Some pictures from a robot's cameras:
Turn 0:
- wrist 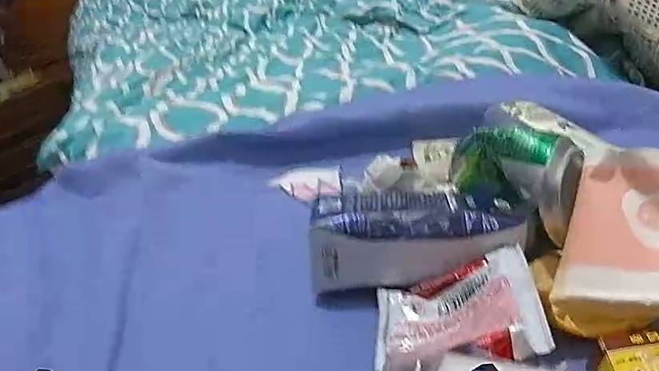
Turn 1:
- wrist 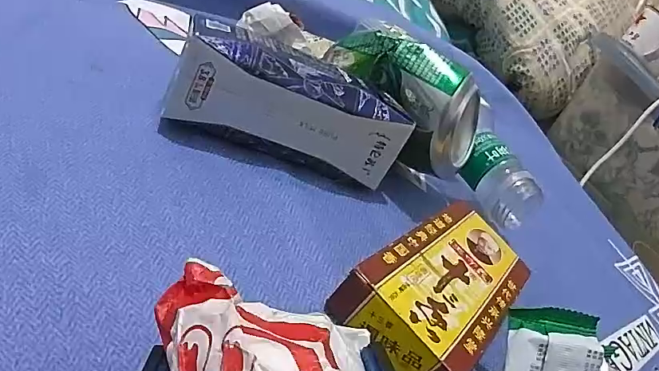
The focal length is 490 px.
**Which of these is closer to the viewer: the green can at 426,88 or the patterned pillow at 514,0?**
the green can

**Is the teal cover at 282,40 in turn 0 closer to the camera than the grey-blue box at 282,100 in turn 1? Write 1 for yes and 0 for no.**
0

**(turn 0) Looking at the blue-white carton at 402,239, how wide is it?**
approximately 5.0 centimeters

